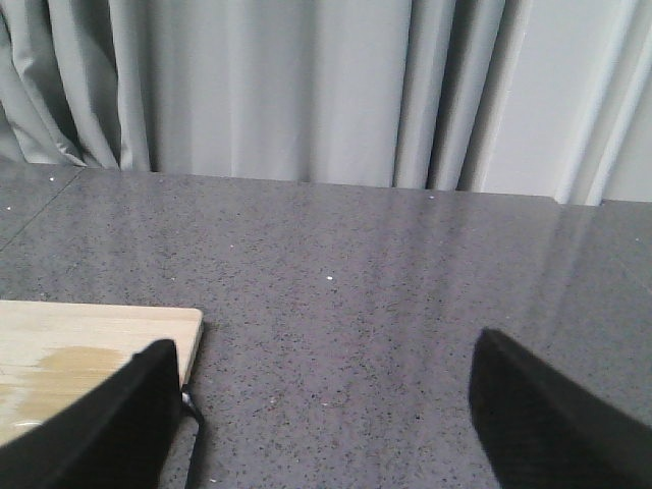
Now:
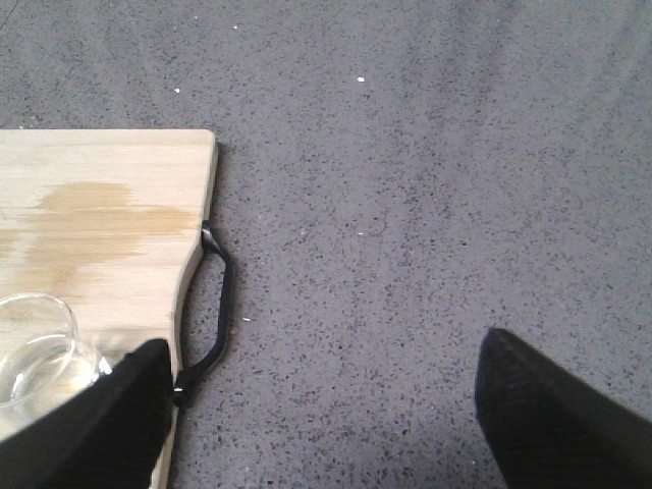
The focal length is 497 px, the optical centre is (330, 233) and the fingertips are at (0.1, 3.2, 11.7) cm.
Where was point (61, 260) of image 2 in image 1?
[48, 413]
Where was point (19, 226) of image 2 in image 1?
[15, 381]
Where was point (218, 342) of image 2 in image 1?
out of view
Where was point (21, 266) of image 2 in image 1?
[10, 416]
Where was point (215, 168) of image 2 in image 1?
[198, 341]
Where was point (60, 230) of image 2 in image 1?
[53, 387]
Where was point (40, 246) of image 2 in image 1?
[31, 399]
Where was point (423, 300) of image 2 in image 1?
[381, 467]
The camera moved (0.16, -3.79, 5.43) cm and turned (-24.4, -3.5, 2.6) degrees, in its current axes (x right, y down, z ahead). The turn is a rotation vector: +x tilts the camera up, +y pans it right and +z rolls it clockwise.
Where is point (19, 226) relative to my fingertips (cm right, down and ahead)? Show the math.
In image 1: (15, 381)
Lens distortion: small
Corrected for the turn = (15, 381) rotated by (24.4, 3.5, -2.6) degrees = (69, 176)
Shift in x = 69 - 19 = 50 px
Pixels from centre = 69 - 330 = -261 px
Depth = (focal length * move right - pixels from centre * move ahead) / shift = (497 * 0.16 - (-261) * 5.43) / 50 = (79.52 - (-1417.23)) / 50 = 1496.75 / 50 = 29.9 cm
Right of the camera ~ -18.4 cm
Down from the camera ~ -0.4 cm
From the fingertips = (right, down, depth) - fingertips = (-18.4, -0.4, 29.9) - (0.1, 3.2, 11.7) = (-18.5, -3.6, 18.2) cm
Between the fingers? no
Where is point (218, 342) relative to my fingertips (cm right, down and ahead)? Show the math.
In image 1: out of view, so can't triangulate
Depth by eye ~ 26.9 cm
Right of the camera = (x - centre x) * depth / focal length = (218 - 330) * 26.9 / 497 = -6.1 cm
Down from the camera = (y - centre y) * depth / focal length = (342 - 233) * 26.9 / 497 = 5.9 cm
From the fingertips = (right, down, depth) - fingertips = (-6.1, 5.9, 26.9) - (0.1, 3.2, 11.7) = (-6.2, 2.7, 15.2) cm
Between the fingers? no
